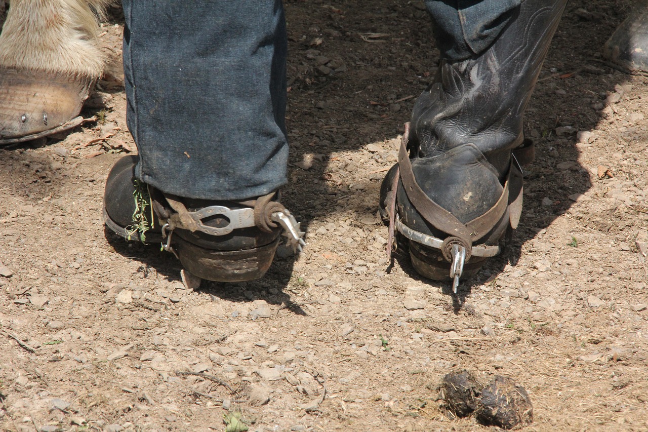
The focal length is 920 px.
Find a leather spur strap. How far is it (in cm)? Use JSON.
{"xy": [443, 214], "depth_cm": 68.9}
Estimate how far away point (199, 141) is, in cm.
63.0
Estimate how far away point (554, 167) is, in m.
0.880
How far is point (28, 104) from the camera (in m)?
0.846
